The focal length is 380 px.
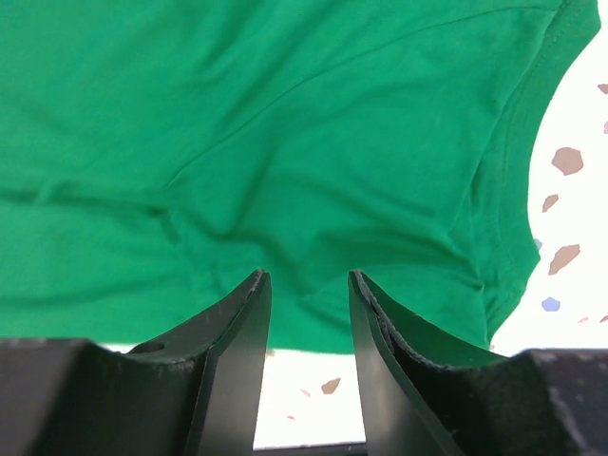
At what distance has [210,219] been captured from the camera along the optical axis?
0.221 m

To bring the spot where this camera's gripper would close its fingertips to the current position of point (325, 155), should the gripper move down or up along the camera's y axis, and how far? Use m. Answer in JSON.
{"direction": "up", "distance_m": 0.062}

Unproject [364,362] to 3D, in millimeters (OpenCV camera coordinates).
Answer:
(15, 37, 107)

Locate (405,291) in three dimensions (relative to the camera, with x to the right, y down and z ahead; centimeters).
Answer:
(6.1, 3.8, 24.6)

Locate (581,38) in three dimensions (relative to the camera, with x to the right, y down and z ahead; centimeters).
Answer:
(14.0, -10.1, 19.1)

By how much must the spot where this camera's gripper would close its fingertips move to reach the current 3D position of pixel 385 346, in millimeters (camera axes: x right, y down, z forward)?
(17, 6, -71)

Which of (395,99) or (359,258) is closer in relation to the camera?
(395,99)

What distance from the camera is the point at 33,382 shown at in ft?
0.103

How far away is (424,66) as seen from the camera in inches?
7.58

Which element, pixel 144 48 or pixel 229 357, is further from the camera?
pixel 144 48

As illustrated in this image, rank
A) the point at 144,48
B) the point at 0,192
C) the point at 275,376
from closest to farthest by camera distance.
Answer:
the point at 144,48 < the point at 0,192 < the point at 275,376

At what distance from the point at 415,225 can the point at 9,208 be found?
23.7cm

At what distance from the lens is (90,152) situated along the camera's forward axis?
200mm

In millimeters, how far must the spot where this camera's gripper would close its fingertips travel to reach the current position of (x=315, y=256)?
84

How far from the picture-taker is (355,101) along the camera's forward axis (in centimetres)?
19.8

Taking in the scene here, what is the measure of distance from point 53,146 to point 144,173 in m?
0.048

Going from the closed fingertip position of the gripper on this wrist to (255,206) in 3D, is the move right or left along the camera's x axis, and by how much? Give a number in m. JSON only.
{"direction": "left", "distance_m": 0.032}

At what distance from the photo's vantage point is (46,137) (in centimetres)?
19.7

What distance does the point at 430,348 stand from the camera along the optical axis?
0.241 ft

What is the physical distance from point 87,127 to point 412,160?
0.177 metres

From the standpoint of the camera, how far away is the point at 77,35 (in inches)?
7.06

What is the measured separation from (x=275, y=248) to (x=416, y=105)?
0.115m

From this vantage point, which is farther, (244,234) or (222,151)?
(244,234)

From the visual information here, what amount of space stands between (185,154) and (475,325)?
216 millimetres

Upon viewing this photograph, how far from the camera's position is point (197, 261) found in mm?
232

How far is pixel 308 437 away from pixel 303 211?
0.195 m

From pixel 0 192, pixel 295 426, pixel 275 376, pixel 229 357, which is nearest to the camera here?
pixel 229 357
